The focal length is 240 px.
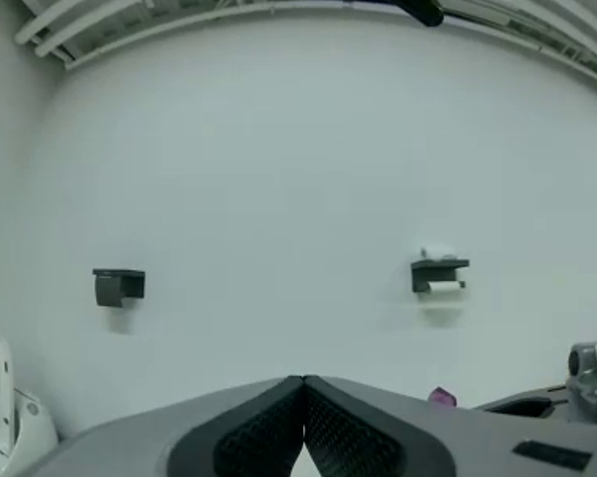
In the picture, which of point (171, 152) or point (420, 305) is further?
point (171, 152)

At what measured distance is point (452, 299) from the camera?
740 millimetres

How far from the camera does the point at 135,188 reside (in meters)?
0.895

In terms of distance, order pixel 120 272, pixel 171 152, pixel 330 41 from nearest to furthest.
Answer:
pixel 120 272, pixel 171 152, pixel 330 41

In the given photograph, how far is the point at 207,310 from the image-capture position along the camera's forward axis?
772mm

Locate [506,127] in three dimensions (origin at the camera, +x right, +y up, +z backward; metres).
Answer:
(0.999, 0.564, -0.894)

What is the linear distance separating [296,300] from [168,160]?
77.6 cm

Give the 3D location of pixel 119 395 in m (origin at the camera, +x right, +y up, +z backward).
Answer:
(-0.733, -0.622, -0.706)

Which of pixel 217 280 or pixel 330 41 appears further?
pixel 330 41

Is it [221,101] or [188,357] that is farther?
[221,101]

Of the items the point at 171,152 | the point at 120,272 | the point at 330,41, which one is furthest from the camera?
the point at 330,41

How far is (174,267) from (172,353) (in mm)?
314

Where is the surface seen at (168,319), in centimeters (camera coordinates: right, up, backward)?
(-47.6, -28.9, -77.0)

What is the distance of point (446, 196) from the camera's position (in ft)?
2.708

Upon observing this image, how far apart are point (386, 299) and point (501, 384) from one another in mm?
619

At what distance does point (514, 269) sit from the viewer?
2.453ft

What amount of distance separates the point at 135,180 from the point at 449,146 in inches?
52.40

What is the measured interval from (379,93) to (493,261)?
836 mm

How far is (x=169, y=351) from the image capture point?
0.744 meters

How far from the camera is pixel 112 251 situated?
2.752ft

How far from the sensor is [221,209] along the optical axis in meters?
0.850

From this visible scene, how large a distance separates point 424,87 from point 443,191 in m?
0.541

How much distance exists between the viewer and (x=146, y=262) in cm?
82.1
